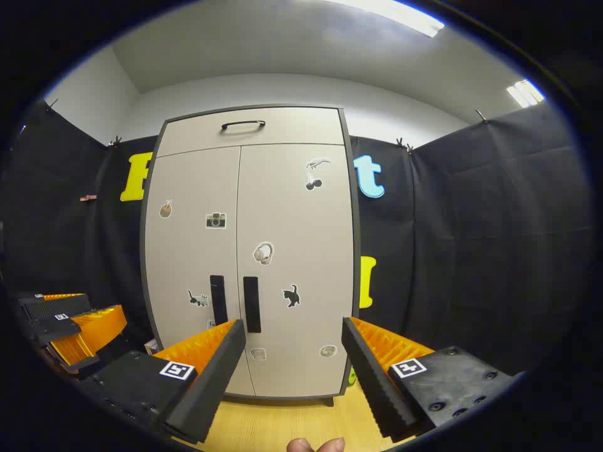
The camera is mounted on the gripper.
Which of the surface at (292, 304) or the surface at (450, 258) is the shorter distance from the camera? surface at (292, 304)
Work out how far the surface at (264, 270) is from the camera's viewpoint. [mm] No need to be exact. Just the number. 450
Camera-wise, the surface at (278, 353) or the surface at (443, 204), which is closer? surface at (278, 353)
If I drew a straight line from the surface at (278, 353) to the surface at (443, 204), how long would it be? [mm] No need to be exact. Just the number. 1007
